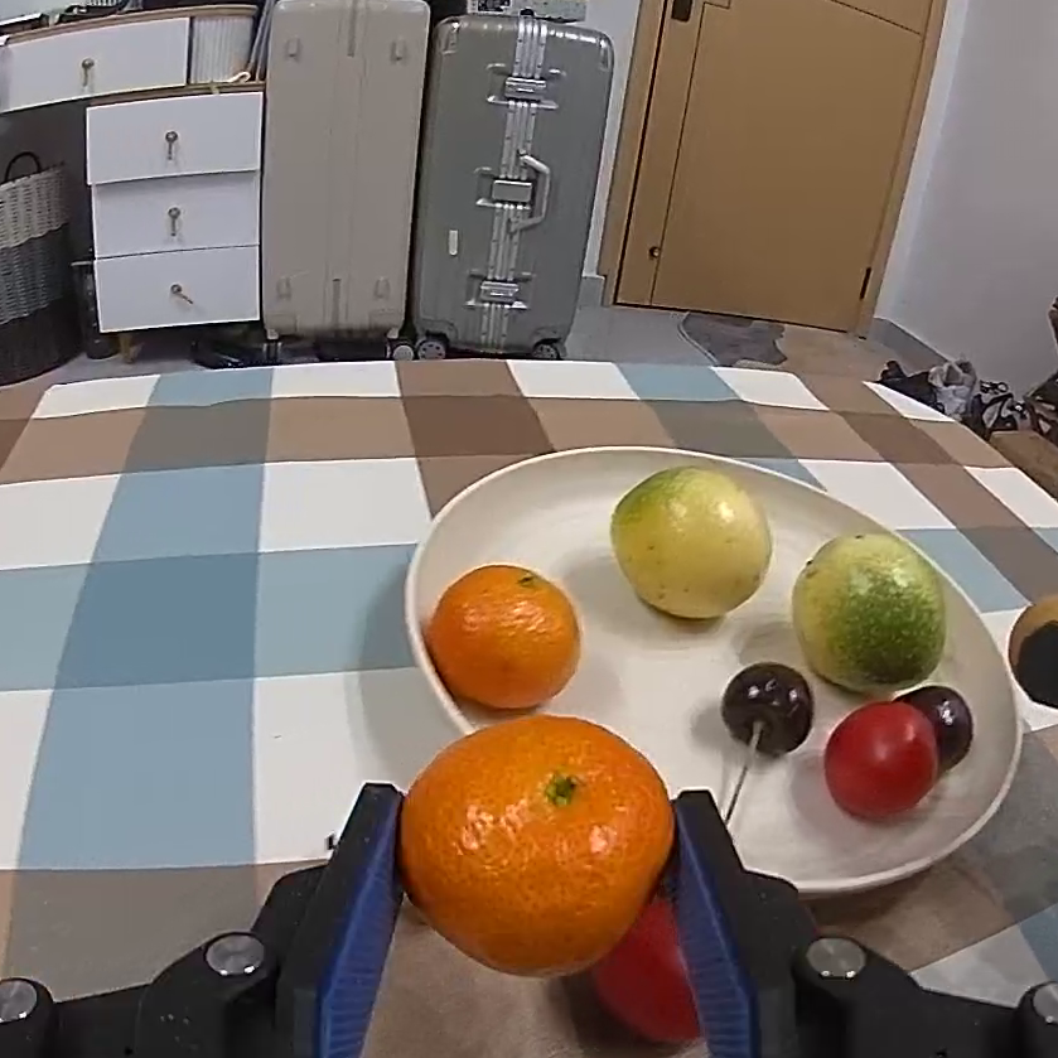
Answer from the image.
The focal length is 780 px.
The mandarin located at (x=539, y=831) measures 0.04m across.
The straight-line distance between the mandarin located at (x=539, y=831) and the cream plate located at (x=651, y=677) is 0.17m.
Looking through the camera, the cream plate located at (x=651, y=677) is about 0.27m away.
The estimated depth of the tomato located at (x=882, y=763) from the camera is 0.22m.
